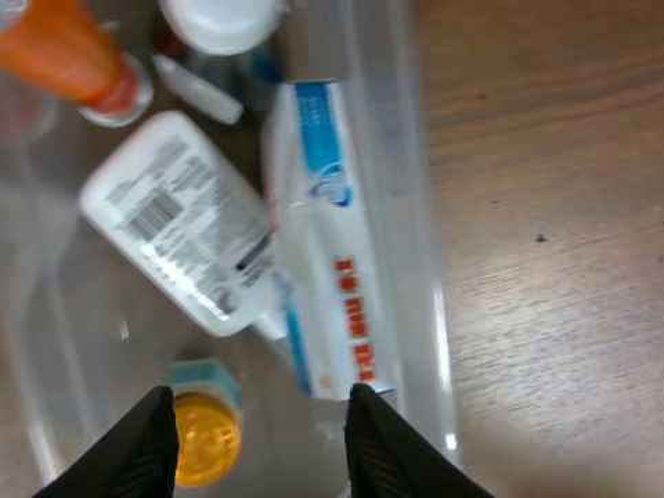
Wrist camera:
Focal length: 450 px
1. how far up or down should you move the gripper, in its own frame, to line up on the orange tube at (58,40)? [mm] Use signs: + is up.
70
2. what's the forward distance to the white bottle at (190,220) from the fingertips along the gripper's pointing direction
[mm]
110
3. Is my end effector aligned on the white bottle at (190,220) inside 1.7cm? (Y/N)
N.
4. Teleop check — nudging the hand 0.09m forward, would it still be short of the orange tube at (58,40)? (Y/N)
N.
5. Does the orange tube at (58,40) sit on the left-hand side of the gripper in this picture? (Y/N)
Y.
